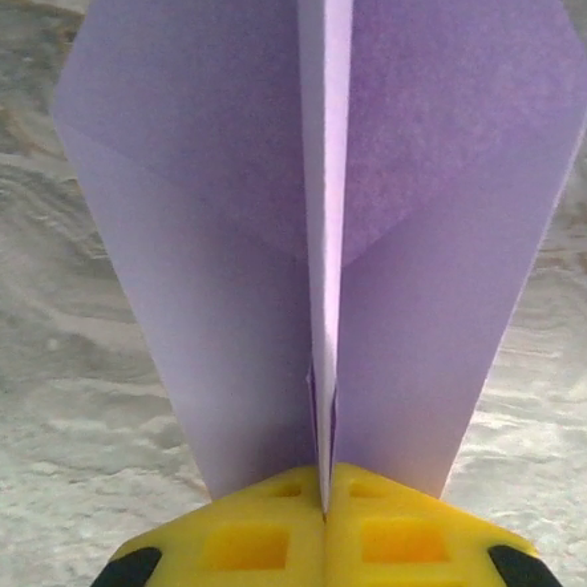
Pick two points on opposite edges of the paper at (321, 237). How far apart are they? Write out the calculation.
Real size ≈ 5.7 cm
Edges: (102, 237), (541, 237)
Size in the image = 541 - 102 = 439 px
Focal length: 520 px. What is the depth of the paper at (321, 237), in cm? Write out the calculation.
Depth = focal length × real size / size in the image = 520 × 5.7 / 439 = 6.8 cm
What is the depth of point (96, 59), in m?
0.06
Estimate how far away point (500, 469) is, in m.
0.16
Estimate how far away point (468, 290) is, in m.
0.07
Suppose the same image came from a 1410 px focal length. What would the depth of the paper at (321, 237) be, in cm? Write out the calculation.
Depth = focal length × real size / size in the image = 1410 × 5.7 / 439 = 18.3 cm
